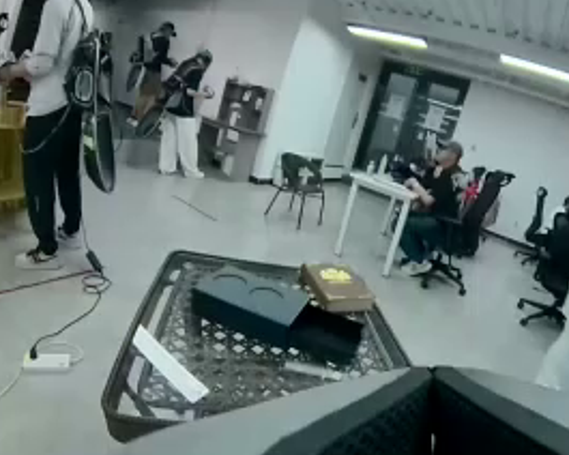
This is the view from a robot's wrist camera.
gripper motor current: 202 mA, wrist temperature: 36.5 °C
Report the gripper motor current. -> 202 mA
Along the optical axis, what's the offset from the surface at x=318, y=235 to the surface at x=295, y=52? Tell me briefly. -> 2.8 feet more distance.
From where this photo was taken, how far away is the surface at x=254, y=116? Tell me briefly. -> Roughly 15.0 feet from the viewpoint.
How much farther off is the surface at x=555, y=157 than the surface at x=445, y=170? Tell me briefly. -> Close to 3.0 feet.
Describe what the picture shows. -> In a white-walled room, several people stand or sit in the background, while a black perforated crate holding a few boxes sits in front of the camera.
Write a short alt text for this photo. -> A tilted view of a bright room with people, office chairs and a dark mesh crate in the foreground.
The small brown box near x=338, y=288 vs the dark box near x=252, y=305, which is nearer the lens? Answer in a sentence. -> It looks like the dark box is nearer.
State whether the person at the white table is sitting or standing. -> The person at the white table is sitting.
